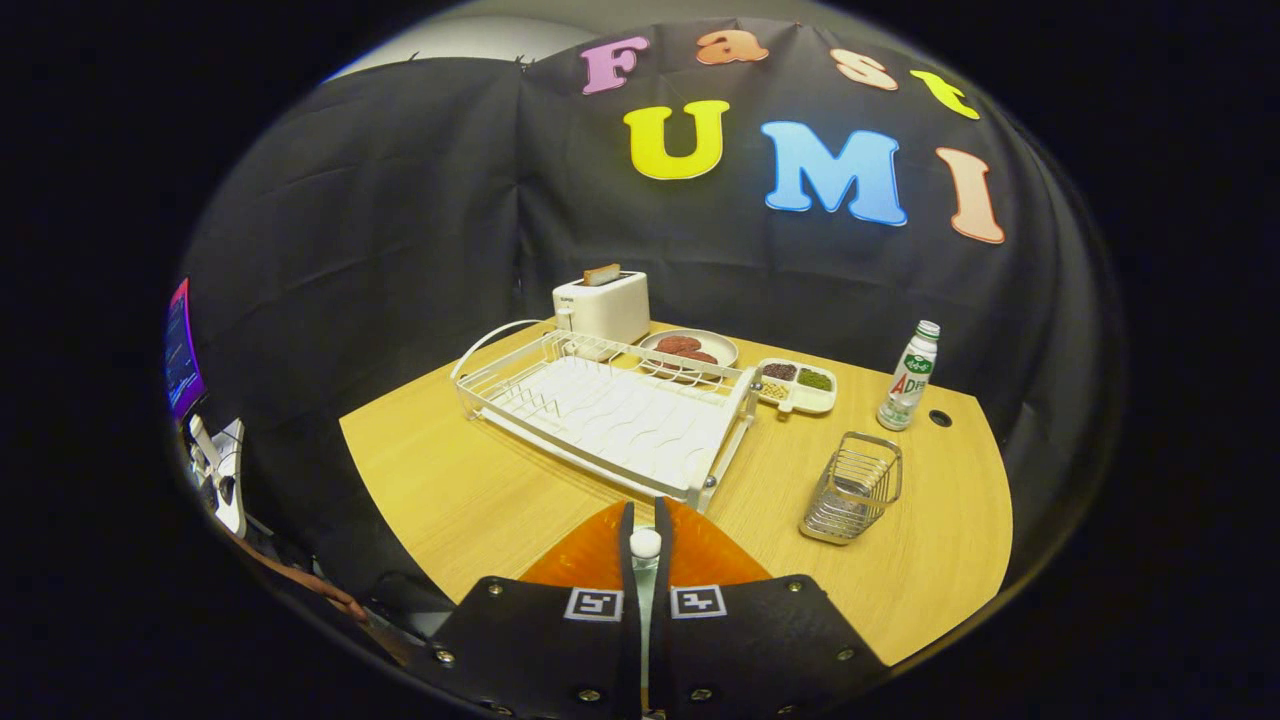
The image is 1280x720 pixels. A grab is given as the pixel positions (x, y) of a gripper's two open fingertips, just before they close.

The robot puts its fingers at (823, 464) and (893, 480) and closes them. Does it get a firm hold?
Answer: Yes

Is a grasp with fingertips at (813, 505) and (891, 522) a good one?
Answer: No

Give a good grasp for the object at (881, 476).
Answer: [[823, 466], [894, 486]]

